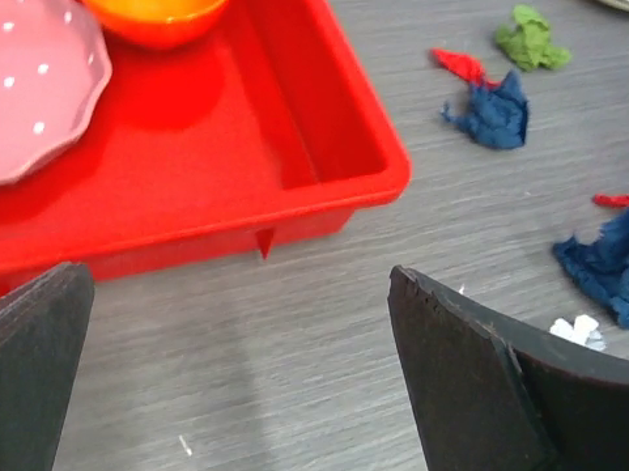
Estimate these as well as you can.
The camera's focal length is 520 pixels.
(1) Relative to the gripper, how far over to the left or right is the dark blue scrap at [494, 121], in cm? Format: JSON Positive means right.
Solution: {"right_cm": 18.6}
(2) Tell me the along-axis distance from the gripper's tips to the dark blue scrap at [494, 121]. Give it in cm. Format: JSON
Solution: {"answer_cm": 21.2}
